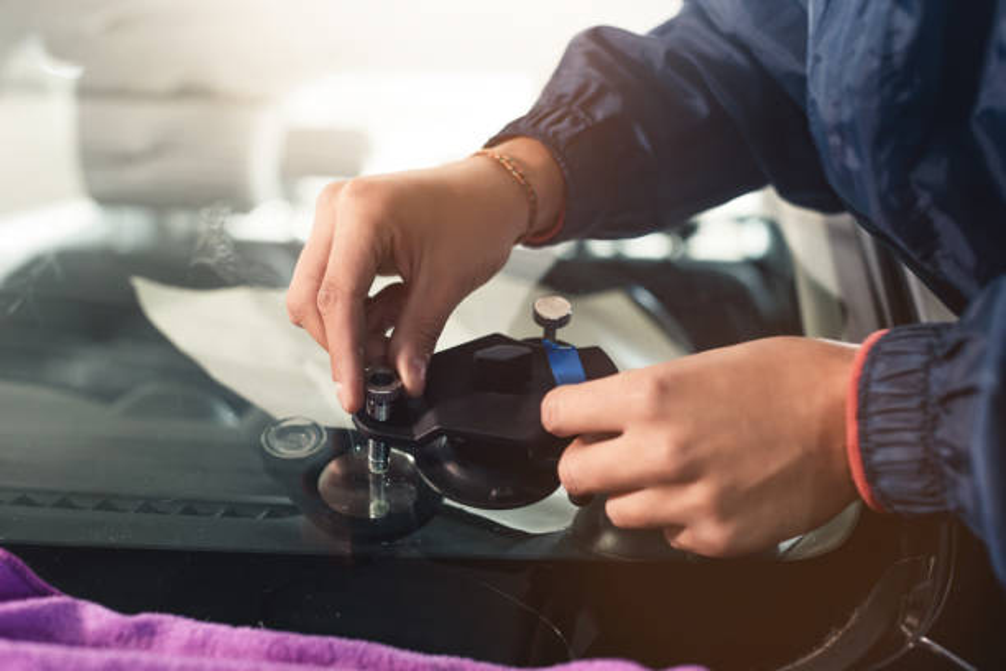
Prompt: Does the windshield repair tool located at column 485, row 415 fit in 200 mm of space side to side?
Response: yes

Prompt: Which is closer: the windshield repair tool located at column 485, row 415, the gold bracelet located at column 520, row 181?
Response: the windshield repair tool

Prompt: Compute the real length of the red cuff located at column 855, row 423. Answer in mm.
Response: 68 mm

